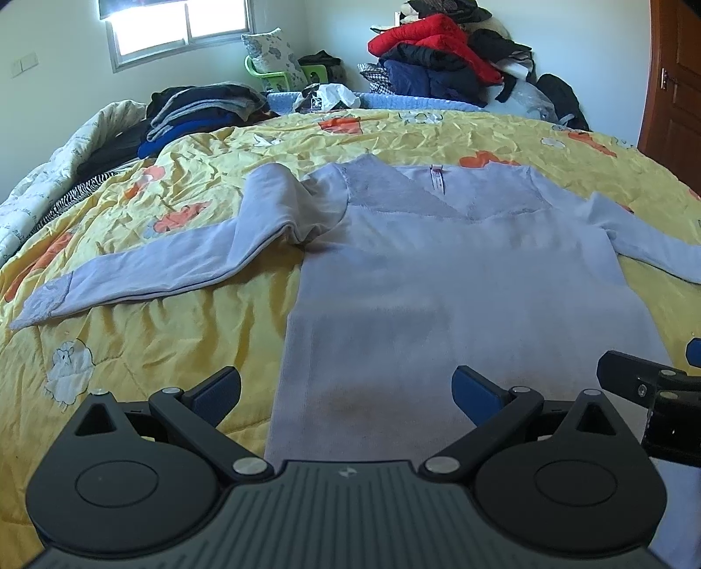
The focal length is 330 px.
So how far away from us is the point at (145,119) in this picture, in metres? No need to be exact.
0.82 metres.
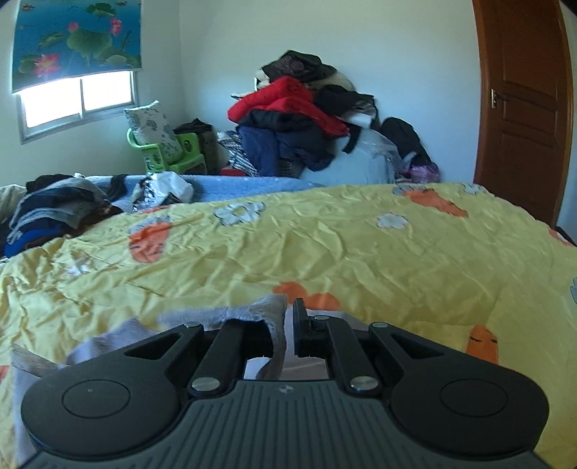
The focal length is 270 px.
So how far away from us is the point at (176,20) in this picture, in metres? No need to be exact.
1.89 metres.
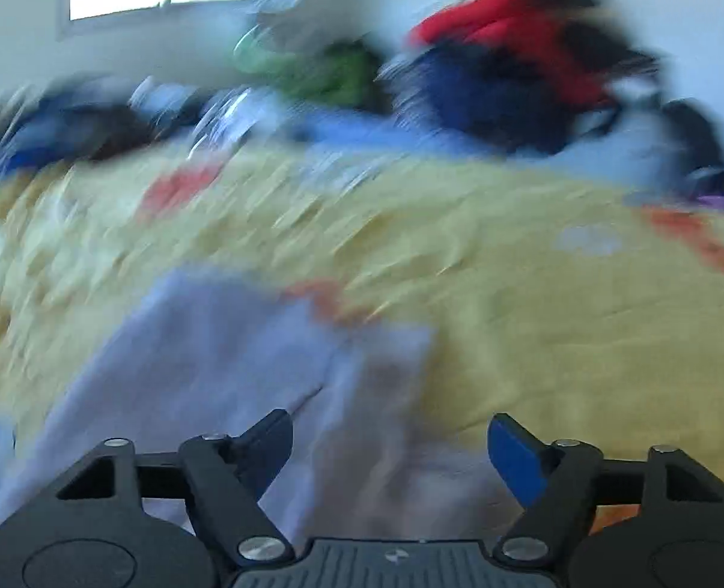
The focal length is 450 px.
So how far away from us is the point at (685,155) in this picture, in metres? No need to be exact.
1.19 metres.
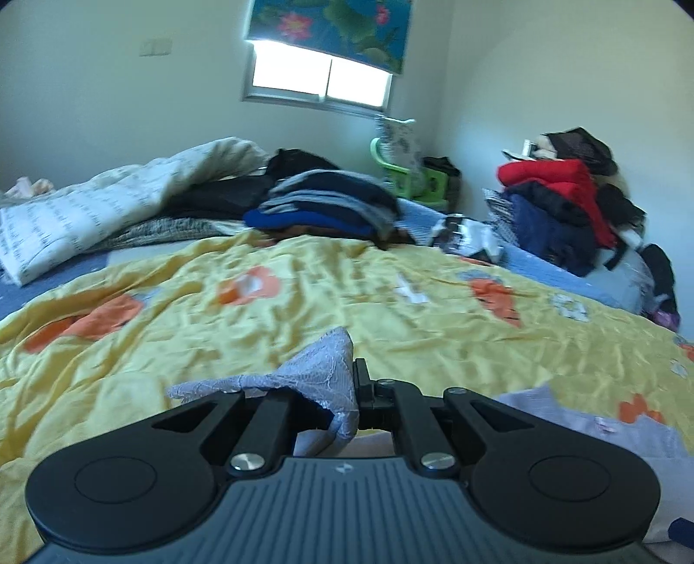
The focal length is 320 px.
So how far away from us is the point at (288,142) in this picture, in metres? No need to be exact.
1.86 metres.
